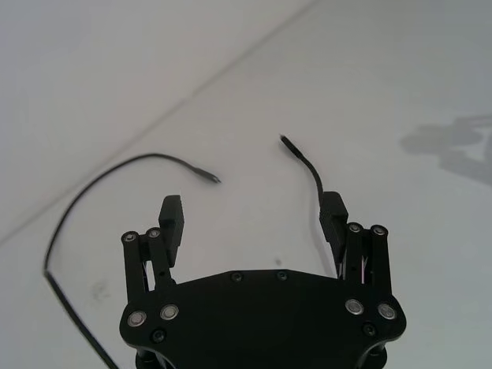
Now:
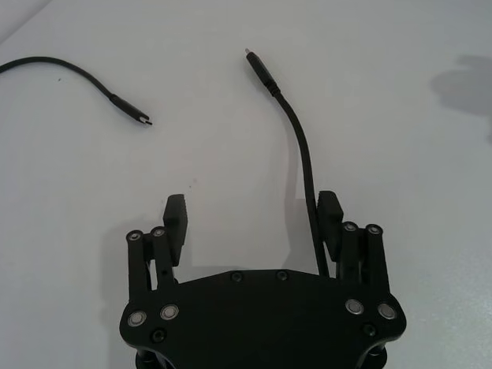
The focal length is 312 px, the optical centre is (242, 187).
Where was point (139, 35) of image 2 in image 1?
[208, 141]
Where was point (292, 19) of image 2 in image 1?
[302, 122]
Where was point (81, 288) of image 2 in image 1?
hidden
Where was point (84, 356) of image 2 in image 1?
hidden
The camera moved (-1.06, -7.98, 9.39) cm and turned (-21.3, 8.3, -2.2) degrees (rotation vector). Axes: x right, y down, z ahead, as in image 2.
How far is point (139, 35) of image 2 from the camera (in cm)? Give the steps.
Same point in image 1: (208, 141)
Lens distortion: small
Corrected for the turn = (208, 141) rotated by (21.3, -8.3, 2.2) degrees = (157, 3)
Shift in y = 3 - 35 = -32 px
Pixels from centre = 3 - 187 = -184 px
Depth = (focal length * move down - pixels from centre * move ahead) / shift = (312 * (-7.98) - (-184) * 9.39) / (-32) = (-2489.76 - (-1727.76)) / (-32) = -762 / (-32) = 23.8 cm
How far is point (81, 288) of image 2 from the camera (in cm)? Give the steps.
Same point in image 1: hidden, so can't triangulate
Depth: about 18.9 cm
